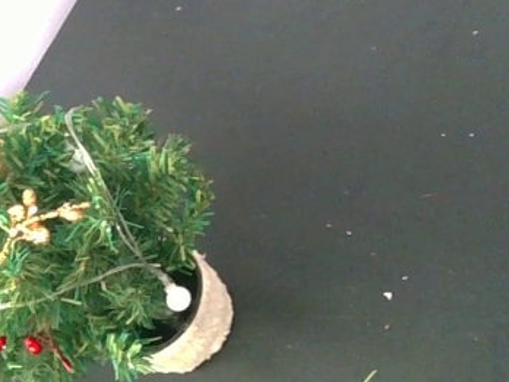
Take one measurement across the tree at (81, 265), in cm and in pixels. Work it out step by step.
True size ≈ 16.4 cm
Endpoints: (1, 129), (144, 371)
Size in pixels = sqrt((144 - 1)^2 + (371 - 129)^2) = 281 px
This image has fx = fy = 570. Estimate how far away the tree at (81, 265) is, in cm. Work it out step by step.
Depth = focal length * true size / size in pixels = 570 * 16.4 / 281 = 33.3 cm
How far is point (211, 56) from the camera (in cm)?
64.9
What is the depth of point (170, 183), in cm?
33.9
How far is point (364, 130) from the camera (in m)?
0.50
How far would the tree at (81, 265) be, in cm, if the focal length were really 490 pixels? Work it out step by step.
Depth = focal length * true size / size in pixels = 490 * 16.4 / 281 = 28.6 cm
